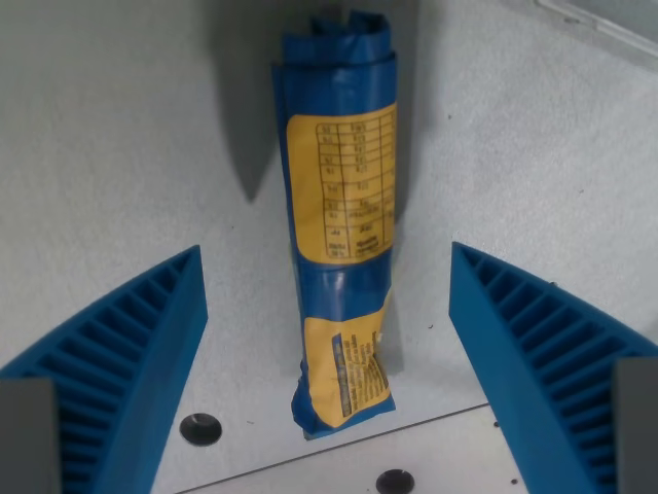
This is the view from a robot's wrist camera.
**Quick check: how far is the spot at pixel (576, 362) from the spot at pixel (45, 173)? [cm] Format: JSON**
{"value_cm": 18.6}

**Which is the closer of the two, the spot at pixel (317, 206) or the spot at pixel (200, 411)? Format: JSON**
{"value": "spot at pixel (317, 206)"}

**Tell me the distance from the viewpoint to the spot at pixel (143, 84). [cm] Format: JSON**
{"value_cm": 20.7}

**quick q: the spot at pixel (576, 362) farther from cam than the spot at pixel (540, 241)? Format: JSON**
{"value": false}

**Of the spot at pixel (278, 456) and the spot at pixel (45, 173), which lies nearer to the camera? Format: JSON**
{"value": "spot at pixel (45, 173)"}

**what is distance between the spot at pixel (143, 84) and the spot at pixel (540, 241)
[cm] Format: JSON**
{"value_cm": 15.3}

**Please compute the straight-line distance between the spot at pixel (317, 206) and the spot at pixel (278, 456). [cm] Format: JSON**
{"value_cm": 13.8}

